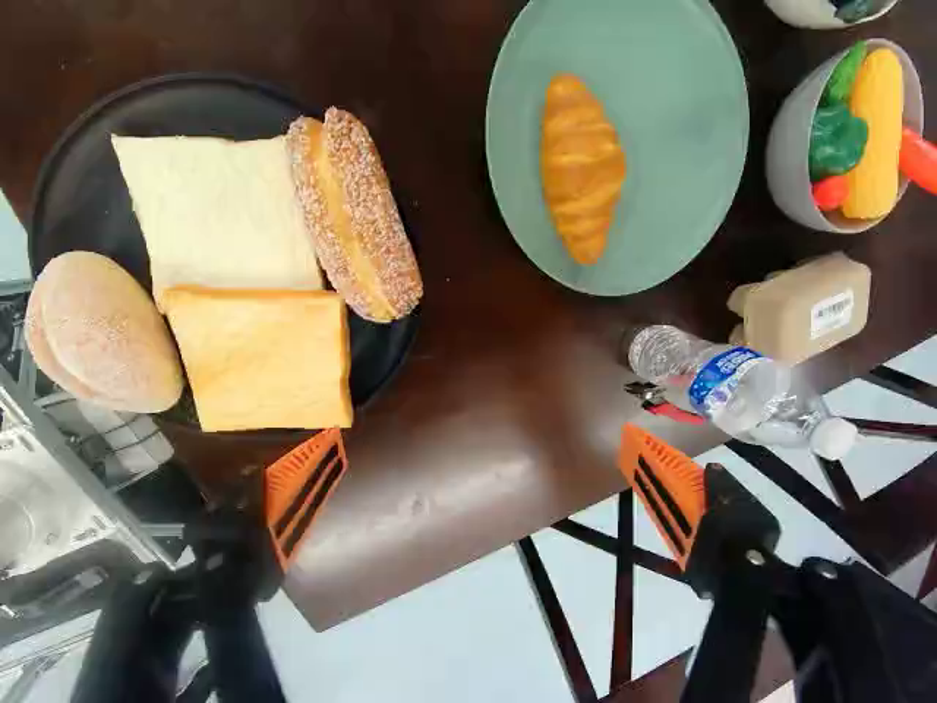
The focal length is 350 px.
How wide does the golden croissant at pixel (584, 167) measure (millimetres)?
I'd put it at 65 mm.
Report the depth value at the golden croissant at pixel (584, 167). Report lengths in millimetres.
I'd estimate 266 mm.
Teleop here, how wide is the small carton at pixel (805, 308) so I can set the jaws (millimetres)?
It's about 93 mm across.
Say how far the teal plate at pixel (688, 220) is from the golden croissant at pixel (584, 167). Report lengths in millimetres.
Roughly 141 mm.
Give me the depth of the black plate at pixel (391, 353). Report lengths in millimetres.
301 mm.
